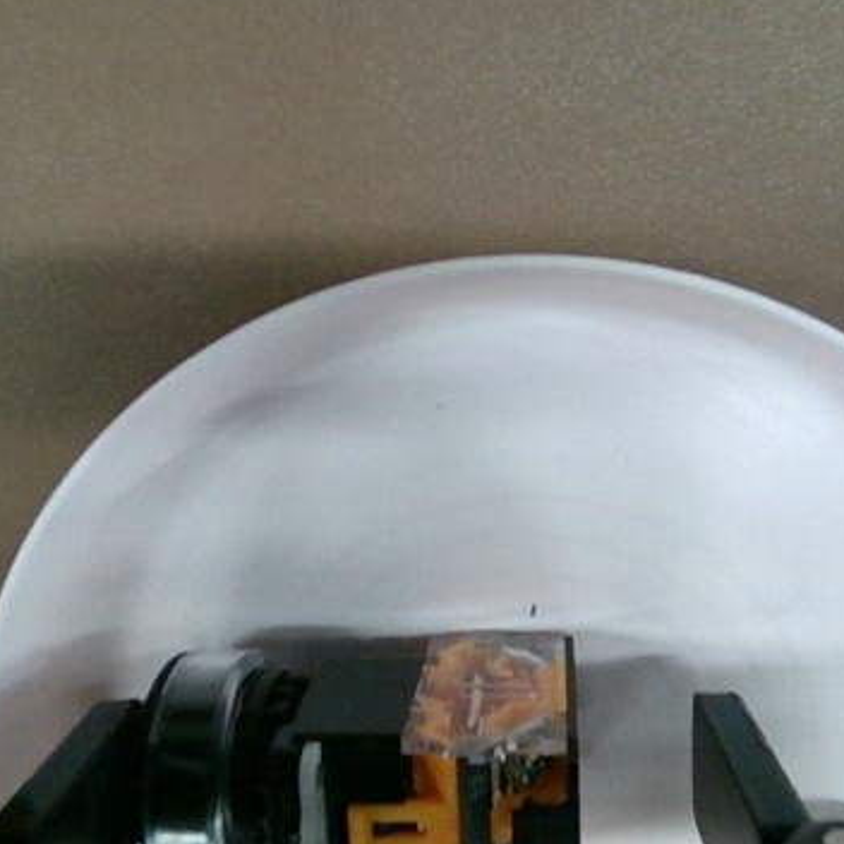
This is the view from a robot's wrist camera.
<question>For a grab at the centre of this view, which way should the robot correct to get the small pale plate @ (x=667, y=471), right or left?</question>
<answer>Right</answer>
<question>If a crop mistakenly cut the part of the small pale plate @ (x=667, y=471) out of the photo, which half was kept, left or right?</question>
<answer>Left</answer>
